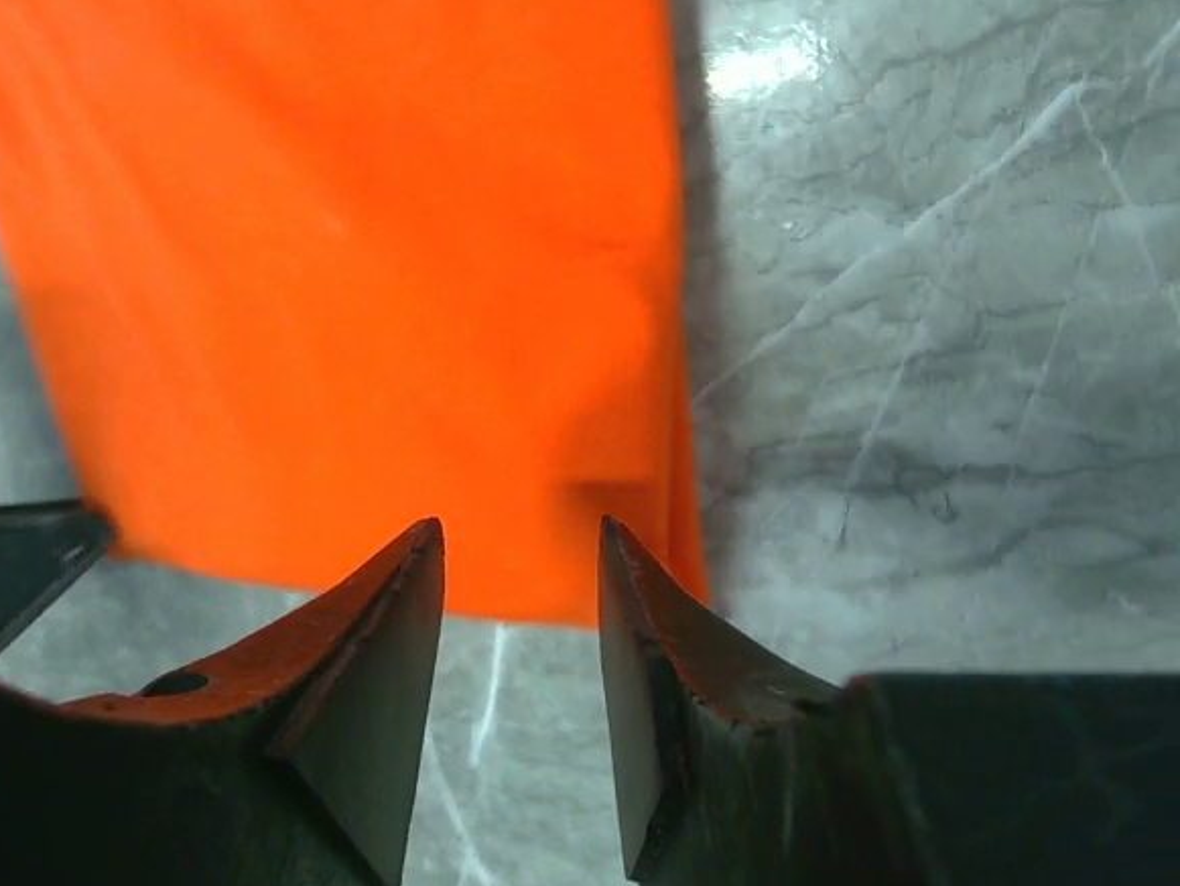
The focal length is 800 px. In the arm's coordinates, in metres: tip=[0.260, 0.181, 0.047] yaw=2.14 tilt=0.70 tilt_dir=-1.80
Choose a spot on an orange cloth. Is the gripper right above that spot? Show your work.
Orange cloth: pixel (334, 222)
Spot straight below the gripper: (581, 492)
Error right in the image ≈ -0.065 m
Error up in the image ≈ 0.052 m
Image right, in the arm's axes = (cos(yaw), sin(yaw)) = (cos(2.14), sin(2.14)) = (-0.539, 0.842)
Image up, in the arm's axes = (-sin(yaw), cos(yaw)) = (-0.842, -0.539)
Move = error right × image right + error up × image up = -0.065 × (-0.539, 0.842) + 0.052 × (-0.842, -0.539) = (-0.009, -0.083) m
Goal = tip + move = (0.260, 0.181) + (-0.009, -0.083) = (0.251, 0.098) m
Distance to move = √((-0.009)² + (-0.083)²) = 0.083 m
Lined up (within 0.02 m)? 0.083 ≥ 0.02, so no
